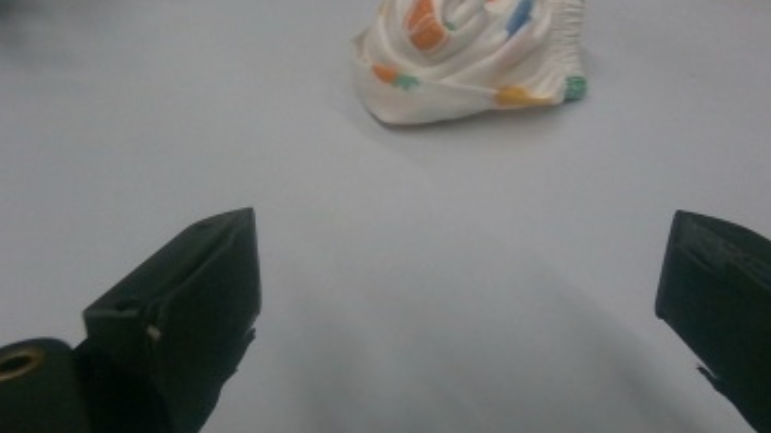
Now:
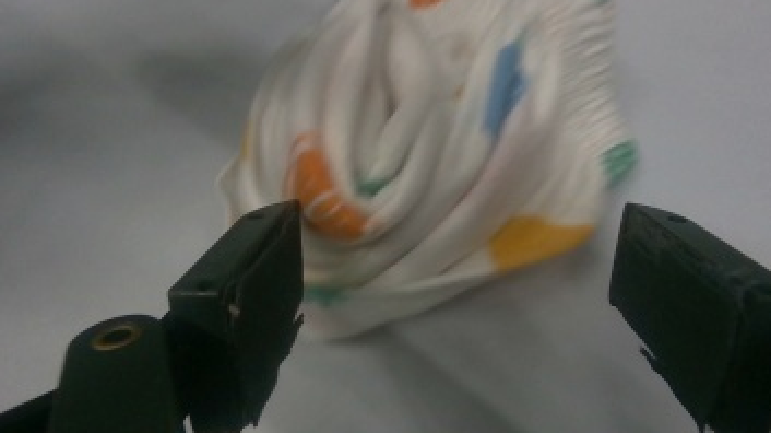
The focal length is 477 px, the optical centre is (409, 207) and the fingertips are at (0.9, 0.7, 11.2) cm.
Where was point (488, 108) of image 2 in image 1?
[509, 21]
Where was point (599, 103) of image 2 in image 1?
[569, 52]
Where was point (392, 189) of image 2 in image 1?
[457, 30]
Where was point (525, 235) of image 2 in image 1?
[515, 96]
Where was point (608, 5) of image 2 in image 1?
out of view
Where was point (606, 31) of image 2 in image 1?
[580, 12]
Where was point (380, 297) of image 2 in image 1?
[435, 90]
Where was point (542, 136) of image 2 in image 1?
[535, 45]
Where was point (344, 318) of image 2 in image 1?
[411, 100]
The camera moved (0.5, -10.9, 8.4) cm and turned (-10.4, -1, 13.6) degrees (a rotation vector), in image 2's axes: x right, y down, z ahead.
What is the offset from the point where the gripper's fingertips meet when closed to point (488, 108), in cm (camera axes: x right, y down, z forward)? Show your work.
Match in image 1: (509, 21)
Lens distortion: small
With the camera's turn undone = (509, 21) rotated by (10.4, 1, -13.6) degrees = (466, -110)
Shift in y = -110 - 108 = -218 px
Pixels from centre = -110 - 207 = -317 px
Depth = (focal length * move down - pixels from centre * move ahead) / shift = (477 * (-10.9) - (-317) * 8.4) / (-218) = (-5199.3 - (-2662.8)) / (-218) = -2536.5 / (-218) = 11.6 cm
Right of the camera = (x - centre x) * depth / focal length = (488 - 409) * 11.6 / 477 = 1.9 cm
Down from the camera = (y - centre y) * depth / focal length = (108 - 207) * 11.6 / 477 = -2.4 cm
Offset = (right, down, depth) - fingertips = (1.9, -2.4, 11.6) - (0.9, 0.7, 11.2) = (1.0, -3.1, 0.4) cm
Between the fingers? no
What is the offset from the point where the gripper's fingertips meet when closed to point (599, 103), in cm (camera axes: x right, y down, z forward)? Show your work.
Match in image 1: (569, 52)
Lens distortion: small
With the camera's turn undone = (569, 52) rotated by (10.4, 1, -13.6) degrees = (537, -90)
Shift in y = -90 - 103 = -193 px
Pixels from centre = -90 - 207 = -297 px
Depth = (focal length * move down - pixels from centre * move ahead) / shift = (477 * (-10.9) - (-297) * 8.4) / (-193) = (-5199.3 - (-2494.8)) / (-193) = -2704.5 / (-193) = 14.0 cm
Right of the camera = (x - centre x) * depth / focal length = (599 - 409) * 14.0 / 477 = 5.6 cm
Down from the camera = (y - centre y) * depth / focal length = (103 - 207) * 14.0 / 477 = -3.1 cm
Offset = (right, down, depth) - fingertips = (5.6, -3.1, 14.0) - (0.9, 0.7, 11.2) = (4.7, -3.8, 2.8) cm
Between the fingers? no
